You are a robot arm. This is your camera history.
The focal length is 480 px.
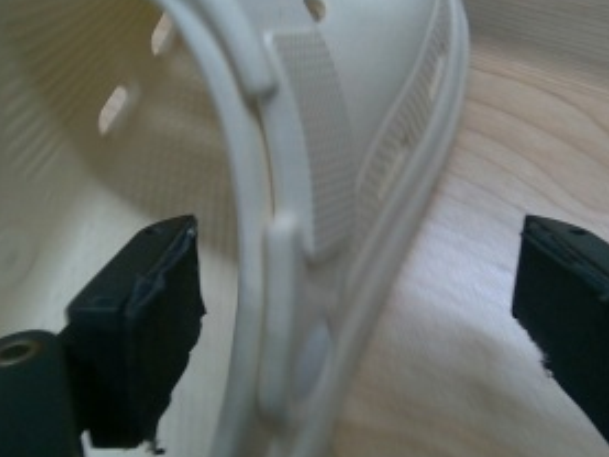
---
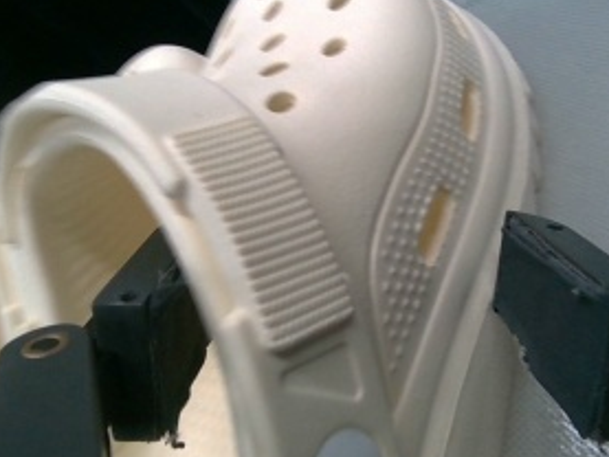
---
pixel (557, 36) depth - 15.4 centimetres
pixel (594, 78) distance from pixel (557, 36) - 2.2 centimetres
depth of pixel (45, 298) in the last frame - 13.2 centimetres
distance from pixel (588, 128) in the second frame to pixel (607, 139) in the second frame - 0.7 centimetres
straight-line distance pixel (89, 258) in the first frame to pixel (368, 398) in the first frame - 11.0 centimetres
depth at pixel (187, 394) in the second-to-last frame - 14.9 centimetres
